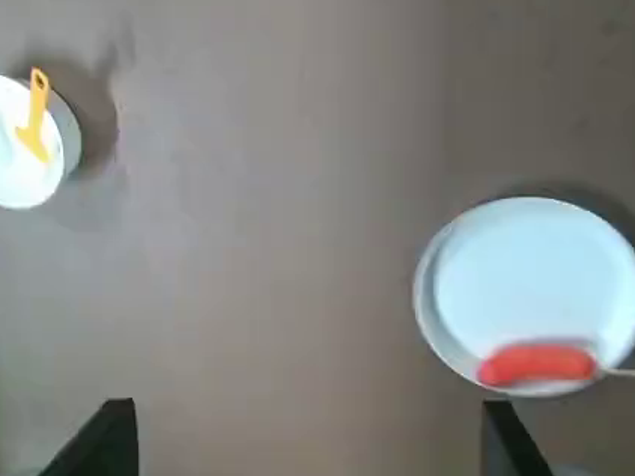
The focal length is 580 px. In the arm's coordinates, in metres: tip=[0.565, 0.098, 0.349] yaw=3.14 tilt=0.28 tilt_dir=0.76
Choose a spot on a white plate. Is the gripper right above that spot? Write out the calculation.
White plate: pixel (525, 267)
Going straight down, the gripper lands at: (420, 141)
Gap right in the image ≈ 0.091 m
Gap up in the image ≈ -0.103 m
Image right, in the arm's axes = (cos(yaw), sin(yaw)) = (cos(3.14), sin(3.14)) = (-1.000, 0.002)
Image up, in the arm's axes = (-sin(yaw), cos(yaw)) = (-0.002, -1.000)
Move = gap right · image right + gap up · image up = 0.091 · (-1.000, 0.002) + (-0.103) · (-0.002, -1.000) = (-0.091, 0.103) m
New position = tip + move = (0.565, 0.098) + (-0.091, 0.103) = (0.474, 0.201) m
Distance to move = √((-0.091)² + 0.103²) = 0.137 m
Lined up (within 0.02 m)? 0.137 ≥ 0.02, so no
